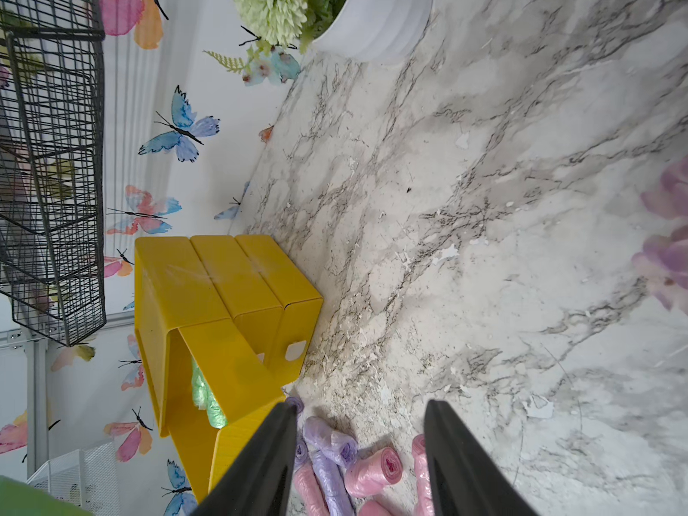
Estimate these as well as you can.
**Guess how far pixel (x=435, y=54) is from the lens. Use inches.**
About 12.0 in.

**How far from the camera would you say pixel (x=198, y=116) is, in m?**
About 0.499 m.

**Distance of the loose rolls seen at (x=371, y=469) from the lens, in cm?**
About 37.8 cm.

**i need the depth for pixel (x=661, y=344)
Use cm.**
About 19.5 cm.

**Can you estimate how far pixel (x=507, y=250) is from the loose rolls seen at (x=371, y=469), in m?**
About 0.309 m.

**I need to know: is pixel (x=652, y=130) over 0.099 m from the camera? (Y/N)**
Y.

